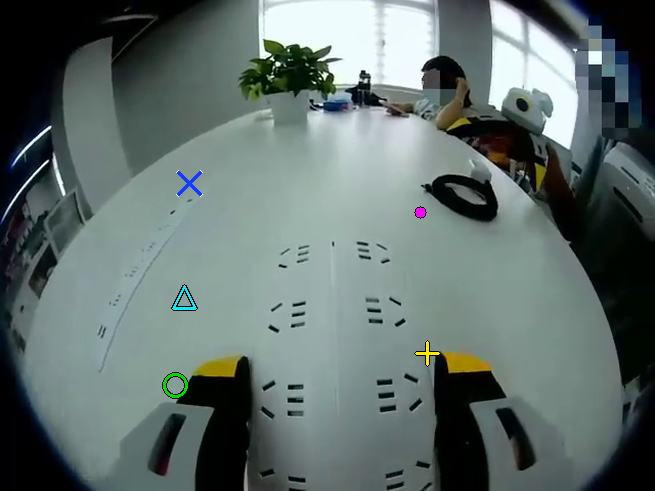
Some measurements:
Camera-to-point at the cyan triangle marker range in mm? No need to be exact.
About 149 mm
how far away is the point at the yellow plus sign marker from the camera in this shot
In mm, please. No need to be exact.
About 118 mm
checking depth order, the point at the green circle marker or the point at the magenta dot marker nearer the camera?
The point at the green circle marker
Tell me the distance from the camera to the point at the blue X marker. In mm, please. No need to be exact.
About 321 mm
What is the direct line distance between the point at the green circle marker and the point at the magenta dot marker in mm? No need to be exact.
About 279 mm
